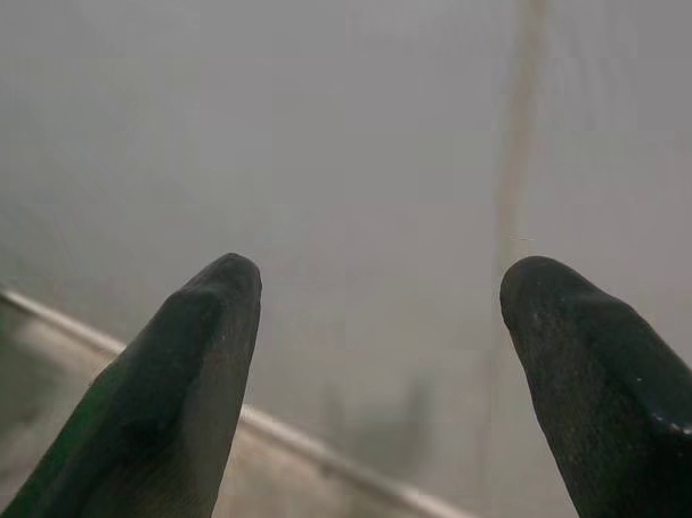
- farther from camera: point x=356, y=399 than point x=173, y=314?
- yes
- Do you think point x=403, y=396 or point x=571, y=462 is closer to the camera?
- point x=571, y=462
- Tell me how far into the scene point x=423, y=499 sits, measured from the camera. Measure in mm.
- roughly 677 mm
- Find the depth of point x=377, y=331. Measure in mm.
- roughly 341 mm
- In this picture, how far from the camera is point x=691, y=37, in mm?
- roughly 130 mm
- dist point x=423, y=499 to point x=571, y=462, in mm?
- roughly 685 mm
